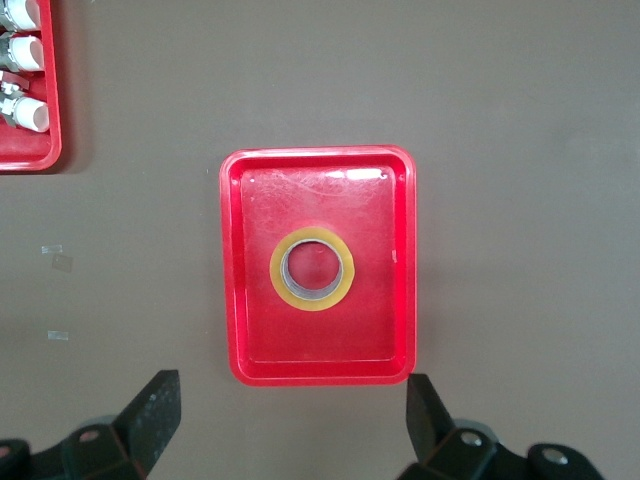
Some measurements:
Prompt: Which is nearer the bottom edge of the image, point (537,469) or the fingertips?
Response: point (537,469)

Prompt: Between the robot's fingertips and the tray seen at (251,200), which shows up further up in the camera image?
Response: the tray seen at (251,200)

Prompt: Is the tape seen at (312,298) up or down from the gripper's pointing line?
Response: down

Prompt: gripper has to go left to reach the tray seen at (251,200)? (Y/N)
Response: Y

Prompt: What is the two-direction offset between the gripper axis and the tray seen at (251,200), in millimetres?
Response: 87 millimetres to the left, then 73 millimetres up

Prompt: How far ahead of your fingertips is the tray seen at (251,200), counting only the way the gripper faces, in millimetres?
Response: 403 millimetres

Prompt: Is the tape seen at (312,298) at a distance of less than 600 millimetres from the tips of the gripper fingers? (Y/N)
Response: Y

